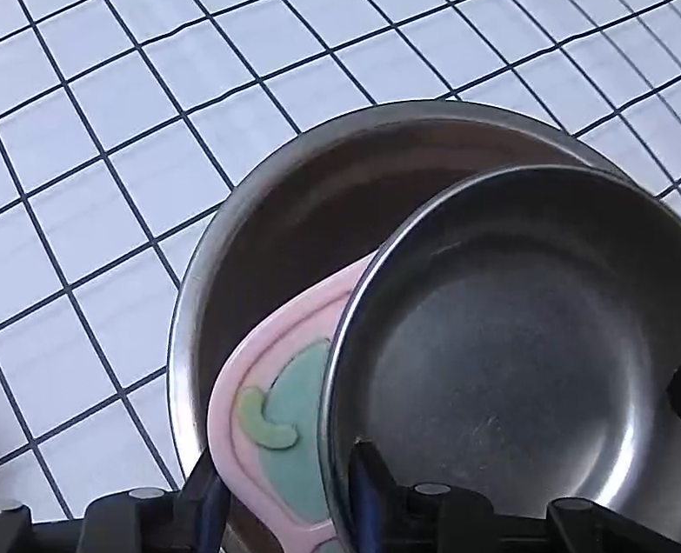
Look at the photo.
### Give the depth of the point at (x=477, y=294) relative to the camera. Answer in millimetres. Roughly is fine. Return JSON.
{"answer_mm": 170}

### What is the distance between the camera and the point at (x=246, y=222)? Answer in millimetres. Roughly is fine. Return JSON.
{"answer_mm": 185}

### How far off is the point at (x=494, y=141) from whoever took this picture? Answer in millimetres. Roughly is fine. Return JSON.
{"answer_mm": 206}

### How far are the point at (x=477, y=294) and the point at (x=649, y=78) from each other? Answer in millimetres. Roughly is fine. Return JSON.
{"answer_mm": 234}

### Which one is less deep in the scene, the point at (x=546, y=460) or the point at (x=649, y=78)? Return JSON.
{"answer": "point at (x=546, y=460)"}

